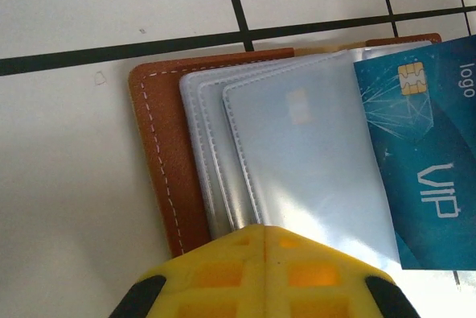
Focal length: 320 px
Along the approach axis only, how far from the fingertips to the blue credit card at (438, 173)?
0.027 m
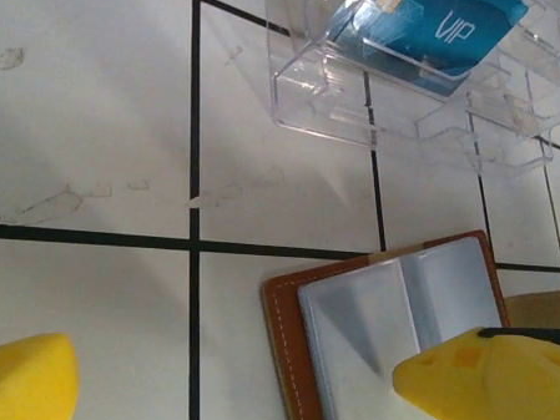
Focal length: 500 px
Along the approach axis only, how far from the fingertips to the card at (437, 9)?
0.140 m
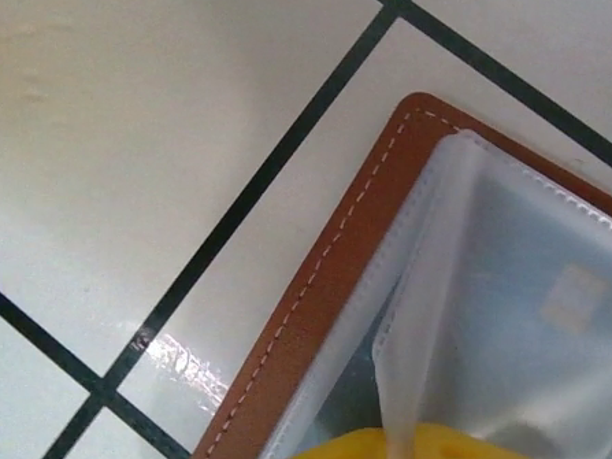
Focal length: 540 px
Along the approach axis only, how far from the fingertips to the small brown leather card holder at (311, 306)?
0.023 m
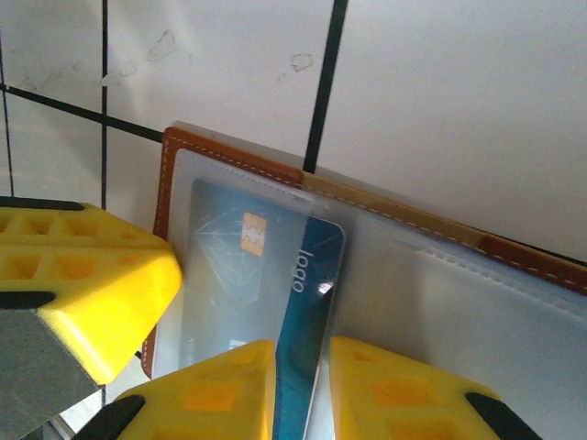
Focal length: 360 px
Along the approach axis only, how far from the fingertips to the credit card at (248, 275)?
0.019 m
